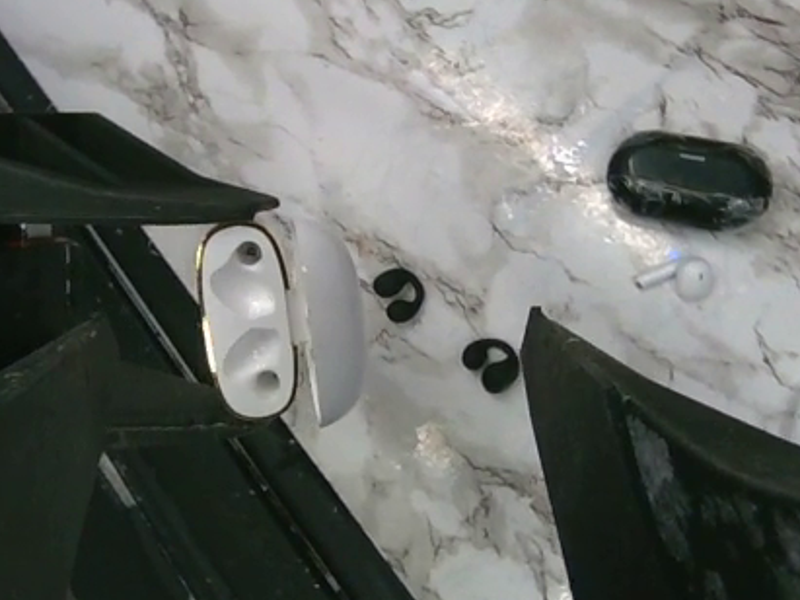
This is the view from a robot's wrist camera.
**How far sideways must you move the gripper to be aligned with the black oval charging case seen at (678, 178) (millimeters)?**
148 mm to the right.

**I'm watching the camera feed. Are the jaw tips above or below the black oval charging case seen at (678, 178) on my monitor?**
Below.

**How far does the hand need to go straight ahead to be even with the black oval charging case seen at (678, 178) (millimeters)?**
146 mm.

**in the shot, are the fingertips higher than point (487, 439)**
Yes.

